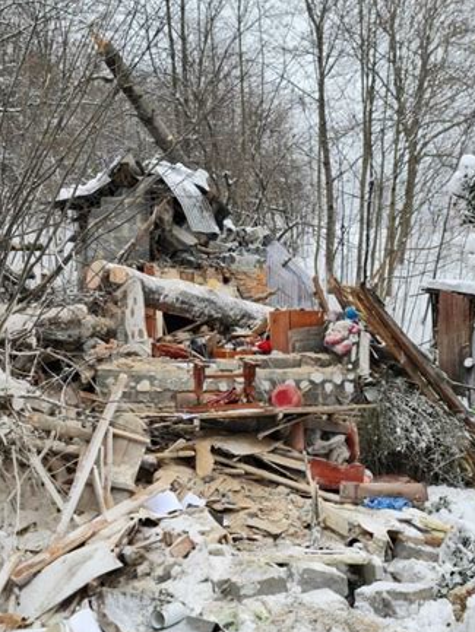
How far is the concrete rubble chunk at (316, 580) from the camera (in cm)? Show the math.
Edges: (291, 574), (348, 582)
Physical size ~ 38.1 cm
Size in the image = sqrt((348 - 291)**2 + (582 - 574)**2) = 58 px
Focal length ~ 630 px
Distance from the camera = focal length * physical size / size in the image = 630 * 38.1 / 58 = 413.8 cm
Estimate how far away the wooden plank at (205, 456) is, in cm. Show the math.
Edges: (204, 439), (204, 478)
Physical size ~ 37.1 cm
Size in the image = 478 - 439 = 39 px
Distance from the camera = focal length * physical size / size in the image = 630 * 37.1 / 39 = 599.3 cm
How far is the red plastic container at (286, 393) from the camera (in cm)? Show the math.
Edges: (270, 396), (302, 396)
Physical size ~ 34.2 cm
Size in the image = 302 - 270 = 32 px
Distance from the camera = focal length * physical size / size in the image = 630 * 34.2 / 32 = 673.3 cm
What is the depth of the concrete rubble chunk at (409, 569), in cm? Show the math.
Edges: (387, 570), (438, 571)
Physical size ~ 37.8 cm
Size in the image = sqrt((438 - 387)**2 + (571 - 570)**2) = 51 px
Distance from the camera = focal length * physical size / size in the image = 630 * 37.8 / 51 = 466.9 cm
